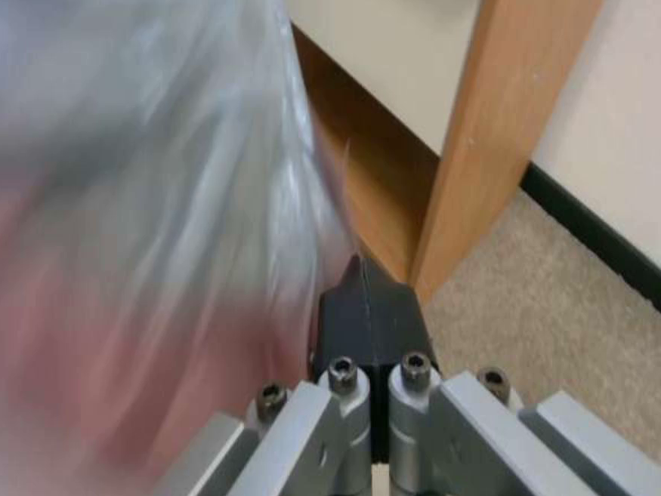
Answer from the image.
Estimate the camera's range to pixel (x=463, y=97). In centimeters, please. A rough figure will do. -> approx. 33 centimeters
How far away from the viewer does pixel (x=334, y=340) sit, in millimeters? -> approx. 107 millimeters
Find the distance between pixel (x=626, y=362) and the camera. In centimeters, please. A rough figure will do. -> approx. 61 centimeters
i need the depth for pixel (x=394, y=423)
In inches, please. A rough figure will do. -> approx. 4 inches
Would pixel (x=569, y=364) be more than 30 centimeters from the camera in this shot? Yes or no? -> yes
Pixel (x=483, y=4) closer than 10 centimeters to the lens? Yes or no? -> no
